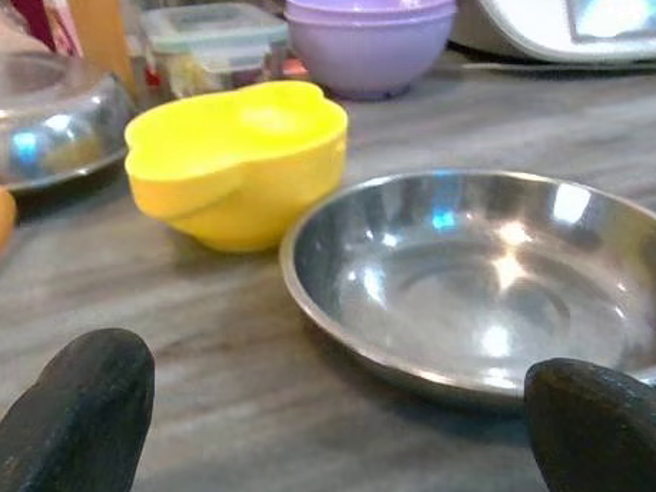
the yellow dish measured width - 3.7 inches
